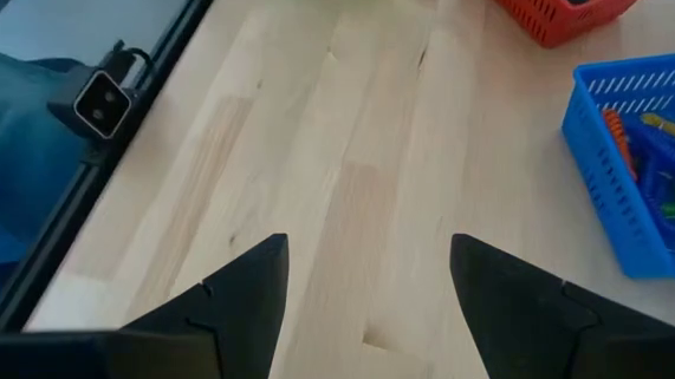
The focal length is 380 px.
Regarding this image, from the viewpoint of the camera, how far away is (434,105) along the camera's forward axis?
1.079 feet

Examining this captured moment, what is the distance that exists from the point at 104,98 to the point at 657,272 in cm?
40.3

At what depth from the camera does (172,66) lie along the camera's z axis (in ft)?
1.25

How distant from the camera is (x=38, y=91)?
497 mm

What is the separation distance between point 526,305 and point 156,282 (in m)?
0.27

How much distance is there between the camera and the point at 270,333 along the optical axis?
0.284ft

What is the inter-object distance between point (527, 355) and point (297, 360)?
20.4 cm

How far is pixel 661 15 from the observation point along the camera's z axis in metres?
0.36

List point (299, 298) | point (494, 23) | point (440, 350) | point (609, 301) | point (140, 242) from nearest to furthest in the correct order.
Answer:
point (609, 301) → point (440, 350) → point (299, 298) → point (140, 242) → point (494, 23)

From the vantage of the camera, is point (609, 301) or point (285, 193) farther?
point (285, 193)

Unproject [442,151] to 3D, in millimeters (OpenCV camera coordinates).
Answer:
(85, -31, 309)

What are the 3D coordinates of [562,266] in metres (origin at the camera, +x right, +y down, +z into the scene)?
(0.156, 0.053, 0.264)

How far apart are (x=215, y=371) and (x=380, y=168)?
25.7 cm

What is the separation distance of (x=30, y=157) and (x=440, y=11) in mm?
527

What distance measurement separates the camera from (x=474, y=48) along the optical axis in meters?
0.35

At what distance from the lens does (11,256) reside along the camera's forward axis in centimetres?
57.4

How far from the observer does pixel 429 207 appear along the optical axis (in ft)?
0.95

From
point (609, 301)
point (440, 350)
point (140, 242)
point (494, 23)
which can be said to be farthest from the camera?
point (494, 23)

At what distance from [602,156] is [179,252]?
30.5 centimetres

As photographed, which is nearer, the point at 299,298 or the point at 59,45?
the point at 299,298

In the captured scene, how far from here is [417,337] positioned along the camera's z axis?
0.25 metres

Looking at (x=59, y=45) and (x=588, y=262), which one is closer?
(x=588, y=262)

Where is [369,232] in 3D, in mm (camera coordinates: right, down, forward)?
(24, 31, 284)
